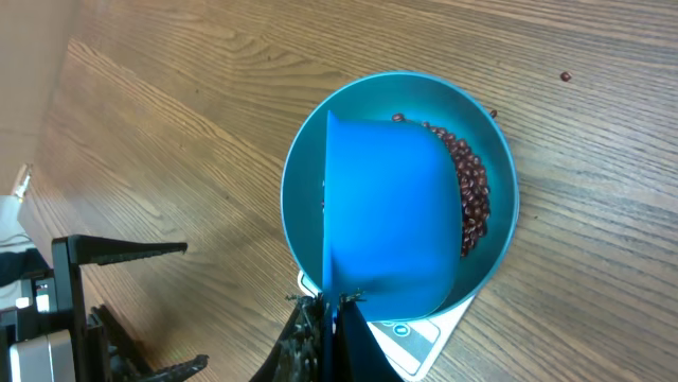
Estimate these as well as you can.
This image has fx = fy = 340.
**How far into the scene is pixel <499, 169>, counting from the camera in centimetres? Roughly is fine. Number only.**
22

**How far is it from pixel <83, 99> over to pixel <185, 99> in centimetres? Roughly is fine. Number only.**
32

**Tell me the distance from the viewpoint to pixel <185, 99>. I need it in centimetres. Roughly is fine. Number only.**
50

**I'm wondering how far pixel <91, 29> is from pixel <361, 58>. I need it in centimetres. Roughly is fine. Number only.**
61

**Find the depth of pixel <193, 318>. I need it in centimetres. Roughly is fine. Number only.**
46

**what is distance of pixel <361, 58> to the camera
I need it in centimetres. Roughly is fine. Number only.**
36

